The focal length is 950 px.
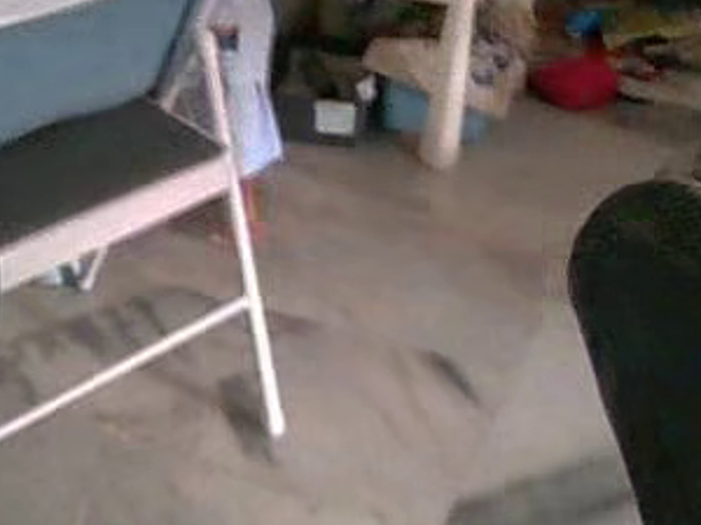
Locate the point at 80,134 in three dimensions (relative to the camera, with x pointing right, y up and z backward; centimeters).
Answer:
(-27.8, 13.2, -94.4)

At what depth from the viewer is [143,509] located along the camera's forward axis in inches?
41.17

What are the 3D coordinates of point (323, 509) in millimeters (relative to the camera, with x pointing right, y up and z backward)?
(-33, -274, -1072)

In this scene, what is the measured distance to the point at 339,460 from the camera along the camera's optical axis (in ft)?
3.710

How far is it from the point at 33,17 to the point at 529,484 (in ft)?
2.450

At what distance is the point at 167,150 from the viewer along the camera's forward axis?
36.91 inches

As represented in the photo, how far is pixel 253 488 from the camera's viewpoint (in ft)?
3.563

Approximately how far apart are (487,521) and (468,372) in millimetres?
240

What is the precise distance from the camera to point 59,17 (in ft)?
2.623

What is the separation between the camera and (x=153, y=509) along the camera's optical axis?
1047mm

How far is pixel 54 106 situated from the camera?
0.914m

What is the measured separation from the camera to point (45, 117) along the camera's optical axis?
919 millimetres

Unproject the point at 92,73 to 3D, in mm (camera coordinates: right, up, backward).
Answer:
(-256, 188, -910)

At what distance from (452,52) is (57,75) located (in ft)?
2.849

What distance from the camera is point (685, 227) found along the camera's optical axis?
0.093 m

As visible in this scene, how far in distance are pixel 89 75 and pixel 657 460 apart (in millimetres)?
890
